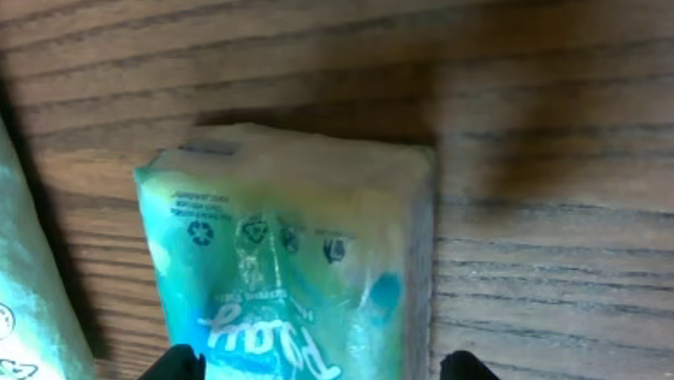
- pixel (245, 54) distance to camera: 10.9 cm
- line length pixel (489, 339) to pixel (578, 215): 3.6 cm
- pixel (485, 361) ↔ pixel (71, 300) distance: 11.3 cm
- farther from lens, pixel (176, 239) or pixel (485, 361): Pixel (485, 361)
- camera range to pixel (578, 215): 10.5 cm
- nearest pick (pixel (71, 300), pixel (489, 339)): Pixel (489, 339)
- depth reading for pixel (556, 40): 9.2 cm
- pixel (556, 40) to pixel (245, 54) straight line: 5.7 cm
